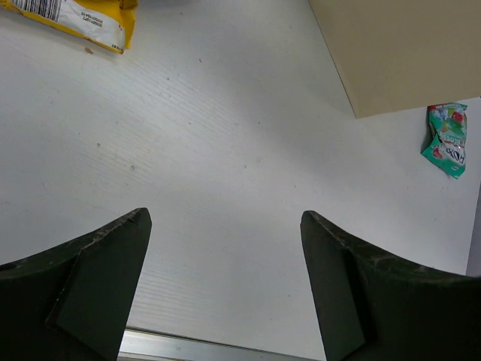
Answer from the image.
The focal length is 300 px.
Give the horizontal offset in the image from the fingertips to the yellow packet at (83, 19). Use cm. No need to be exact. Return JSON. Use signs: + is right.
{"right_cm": -11}
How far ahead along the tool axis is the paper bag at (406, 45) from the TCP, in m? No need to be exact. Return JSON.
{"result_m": 0.26}
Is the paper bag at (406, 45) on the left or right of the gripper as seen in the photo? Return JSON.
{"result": "right"}
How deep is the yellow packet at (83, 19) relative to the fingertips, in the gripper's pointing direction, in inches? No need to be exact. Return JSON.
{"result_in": 6}
